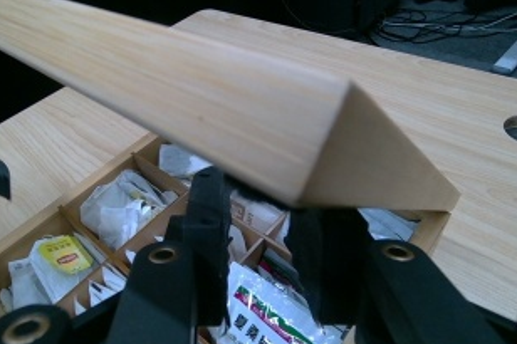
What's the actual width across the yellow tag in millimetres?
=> 23 millimeters
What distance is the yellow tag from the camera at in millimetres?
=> 252 millimeters
